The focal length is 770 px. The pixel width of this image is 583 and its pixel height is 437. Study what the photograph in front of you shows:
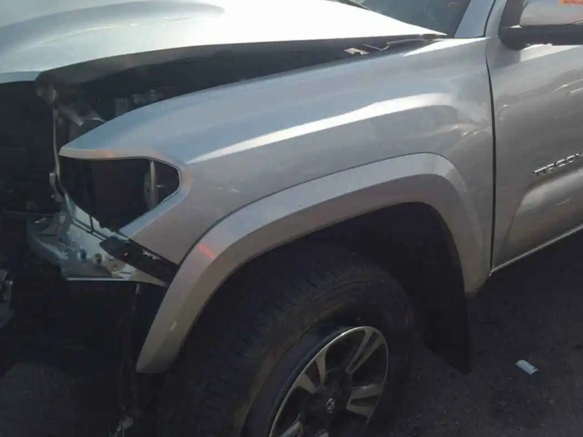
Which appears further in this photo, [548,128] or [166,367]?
[548,128]

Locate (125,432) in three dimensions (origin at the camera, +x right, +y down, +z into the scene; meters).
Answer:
(-0.45, 0.58, 2.22)

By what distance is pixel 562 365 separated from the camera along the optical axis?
10.3 ft

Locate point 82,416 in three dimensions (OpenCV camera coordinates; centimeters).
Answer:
(-74, 70, 292)

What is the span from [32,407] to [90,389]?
0.20 metres

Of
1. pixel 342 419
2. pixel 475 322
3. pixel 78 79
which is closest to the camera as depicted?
pixel 78 79

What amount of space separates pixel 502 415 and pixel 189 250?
1555 millimetres

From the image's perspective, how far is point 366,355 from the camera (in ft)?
7.94

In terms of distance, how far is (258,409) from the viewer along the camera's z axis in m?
2.17

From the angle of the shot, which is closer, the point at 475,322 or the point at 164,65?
the point at 164,65

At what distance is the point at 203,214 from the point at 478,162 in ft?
3.08

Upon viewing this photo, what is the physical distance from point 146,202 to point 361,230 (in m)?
0.70

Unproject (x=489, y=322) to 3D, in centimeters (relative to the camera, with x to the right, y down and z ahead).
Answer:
(89, 47, 343)

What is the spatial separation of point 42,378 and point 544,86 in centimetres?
217

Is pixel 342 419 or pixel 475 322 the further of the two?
pixel 475 322

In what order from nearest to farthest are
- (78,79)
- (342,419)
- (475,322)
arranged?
(78,79), (342,419), (475,322)

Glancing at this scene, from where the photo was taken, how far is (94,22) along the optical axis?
2.15 metres

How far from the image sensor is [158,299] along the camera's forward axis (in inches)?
81.2

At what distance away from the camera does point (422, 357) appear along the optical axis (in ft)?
10.6

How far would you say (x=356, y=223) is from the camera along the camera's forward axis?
228cm

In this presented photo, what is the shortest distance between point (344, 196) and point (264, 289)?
33 cm

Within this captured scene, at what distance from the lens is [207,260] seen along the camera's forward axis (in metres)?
1.91

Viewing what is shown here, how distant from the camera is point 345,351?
237cm
